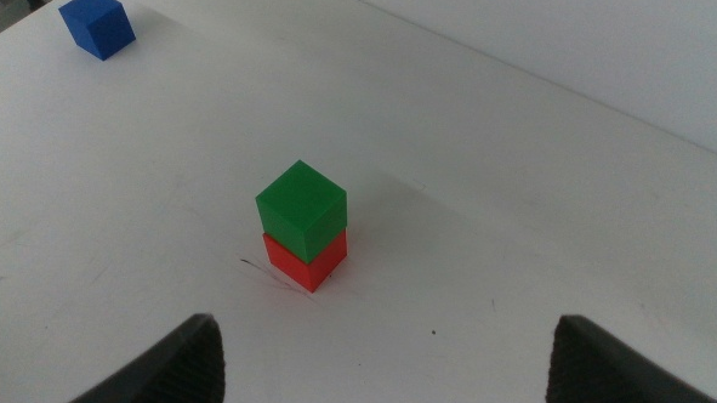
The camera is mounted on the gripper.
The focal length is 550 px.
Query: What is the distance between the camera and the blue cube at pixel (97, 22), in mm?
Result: 595 millimetres.
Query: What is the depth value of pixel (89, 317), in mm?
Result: 478 millimetres.
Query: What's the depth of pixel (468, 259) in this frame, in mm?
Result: 511 millimetres.
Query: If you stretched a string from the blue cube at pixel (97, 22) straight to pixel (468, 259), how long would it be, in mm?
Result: 463 millimetres.
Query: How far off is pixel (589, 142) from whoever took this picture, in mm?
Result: 594 millimetres.
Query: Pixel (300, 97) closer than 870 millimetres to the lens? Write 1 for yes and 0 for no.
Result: 1
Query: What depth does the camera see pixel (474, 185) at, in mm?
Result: 558 millimetres.
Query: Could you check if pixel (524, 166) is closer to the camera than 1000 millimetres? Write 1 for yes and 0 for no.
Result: 1
